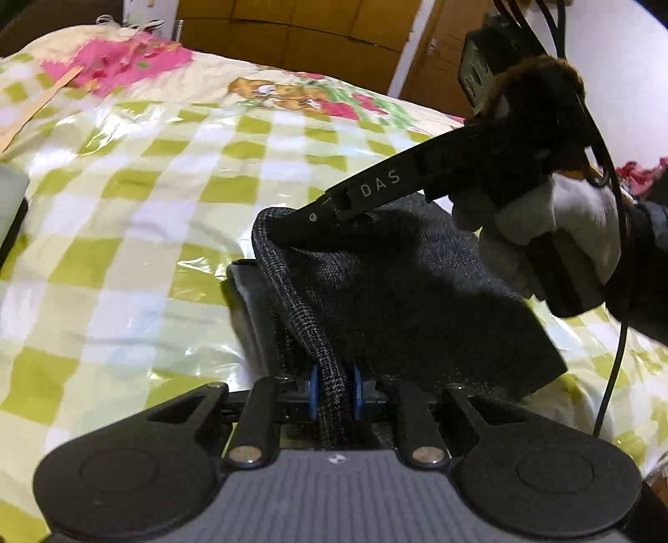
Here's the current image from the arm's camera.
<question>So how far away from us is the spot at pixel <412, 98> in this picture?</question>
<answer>Roughly 2.500 metres.</answer>
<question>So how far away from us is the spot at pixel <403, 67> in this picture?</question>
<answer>Roughly 2.266 metres.</answer>
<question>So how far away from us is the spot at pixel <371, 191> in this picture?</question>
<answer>Roughly 0.151 metres.</answer>
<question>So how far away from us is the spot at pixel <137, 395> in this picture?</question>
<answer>Roughly 0.142 metres.</answer>
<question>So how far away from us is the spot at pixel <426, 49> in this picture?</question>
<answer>Roughly 2.116 metres.</answer>
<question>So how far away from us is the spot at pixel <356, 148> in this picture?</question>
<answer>Roughly 0.467 metres.</answer>
